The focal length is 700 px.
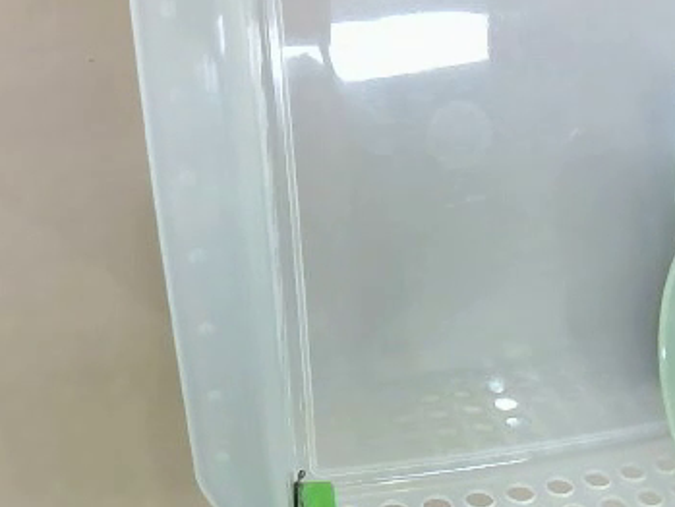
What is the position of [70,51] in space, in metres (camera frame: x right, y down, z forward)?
(-0.069, -0.055, 0.172)

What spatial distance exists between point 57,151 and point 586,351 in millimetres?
172

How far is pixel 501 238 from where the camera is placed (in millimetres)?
203

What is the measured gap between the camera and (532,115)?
0.19m

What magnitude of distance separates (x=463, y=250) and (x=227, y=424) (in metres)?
0.12

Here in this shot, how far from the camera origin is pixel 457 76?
18.8 centimetres

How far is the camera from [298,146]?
18.8cm

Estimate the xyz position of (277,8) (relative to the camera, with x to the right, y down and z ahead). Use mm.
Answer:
(-15, -64, 176)

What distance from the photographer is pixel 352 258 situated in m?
0.20

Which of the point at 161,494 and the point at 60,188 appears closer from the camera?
the point at 60,188

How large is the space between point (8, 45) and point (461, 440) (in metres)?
0.18

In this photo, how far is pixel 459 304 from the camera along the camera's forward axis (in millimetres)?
207

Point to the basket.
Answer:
(221,233)

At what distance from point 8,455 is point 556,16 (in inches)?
8.54

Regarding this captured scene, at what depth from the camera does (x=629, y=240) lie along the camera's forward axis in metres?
0.21

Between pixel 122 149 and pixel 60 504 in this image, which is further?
pixel 60 504

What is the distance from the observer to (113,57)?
0.569ft
